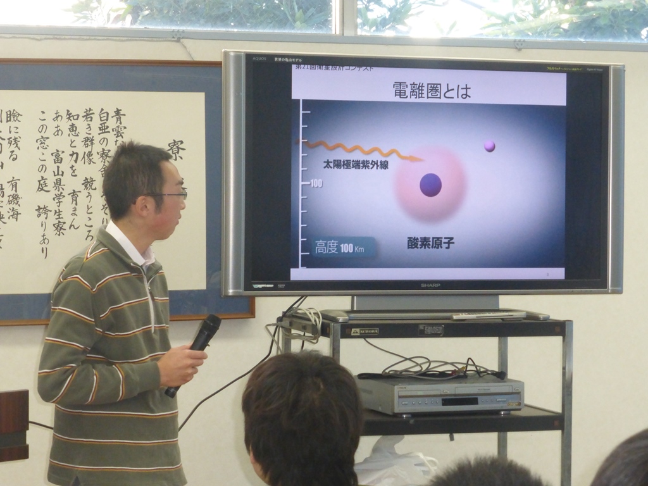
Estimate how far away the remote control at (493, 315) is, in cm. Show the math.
Edge pixels: (451, 316), (526, 314)
True size across the view ≈ 22.6 cm
Size in pixels = √((526 - 451)² + (316 - 314)²) = 75 px
Focal length ≈ 1820 px
Depth = focal length · true size / size in pixels = 1820 · 22.6 / 75 = 548.4 cm
